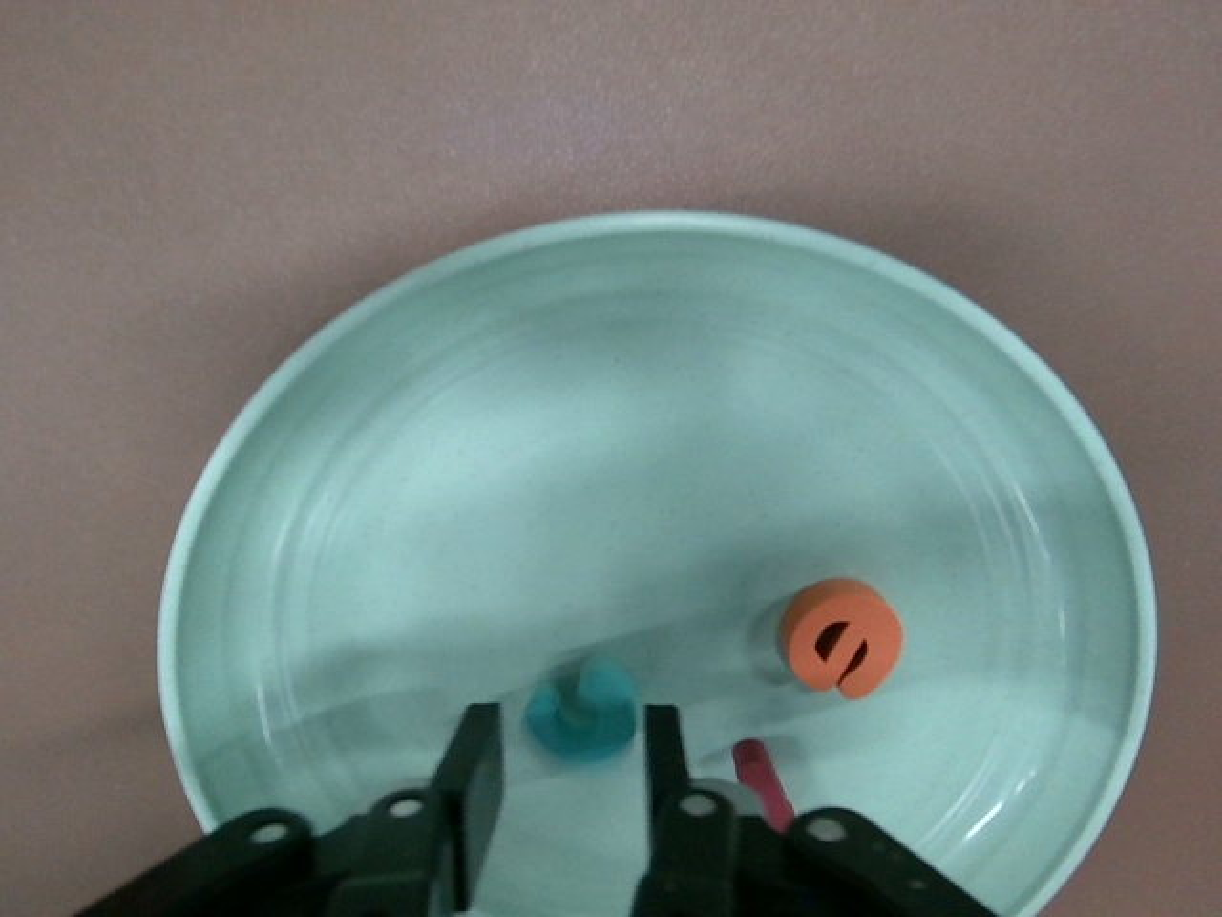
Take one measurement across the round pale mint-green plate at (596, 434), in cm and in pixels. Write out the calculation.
Real span ≈ 18.3 cm
Edge pixels: (170, 564), (1148, 564)
Span in the image = 1148 - 170 = 978 px
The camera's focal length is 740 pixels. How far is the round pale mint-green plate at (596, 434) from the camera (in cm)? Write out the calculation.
Distance = focal length * real span / span in the image = 740 * 18.3 / 978 = 13.8 cm
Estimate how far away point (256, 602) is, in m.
0.147
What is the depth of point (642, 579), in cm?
16.0
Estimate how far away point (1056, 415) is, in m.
0.132
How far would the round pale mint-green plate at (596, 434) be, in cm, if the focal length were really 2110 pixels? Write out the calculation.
Distance = focal length * real span / span in the image = 2110 * 18.3 / 978 = 39.5 cm
